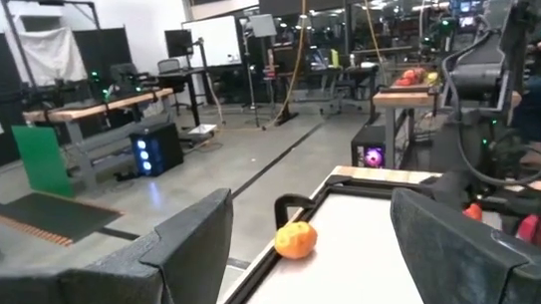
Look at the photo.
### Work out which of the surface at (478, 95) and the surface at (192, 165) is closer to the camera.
surface at (478, 95)

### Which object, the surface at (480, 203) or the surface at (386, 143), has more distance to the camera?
surface at (386, 143)

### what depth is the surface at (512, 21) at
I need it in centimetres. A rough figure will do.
48

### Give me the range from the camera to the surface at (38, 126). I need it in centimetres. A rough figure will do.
325

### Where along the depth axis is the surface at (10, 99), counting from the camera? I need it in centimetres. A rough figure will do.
341

